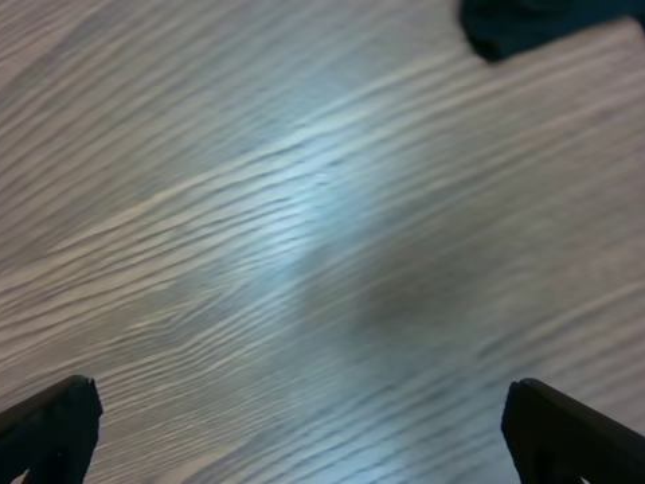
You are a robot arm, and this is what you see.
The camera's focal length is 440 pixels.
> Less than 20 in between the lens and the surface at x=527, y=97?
yes
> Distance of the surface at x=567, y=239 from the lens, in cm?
25.1 cm
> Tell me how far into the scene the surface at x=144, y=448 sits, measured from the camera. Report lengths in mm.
276 mm
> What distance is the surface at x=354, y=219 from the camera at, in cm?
25.9 cm
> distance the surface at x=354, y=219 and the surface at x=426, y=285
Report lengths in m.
0.057 m
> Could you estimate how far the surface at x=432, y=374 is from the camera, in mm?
261 mm
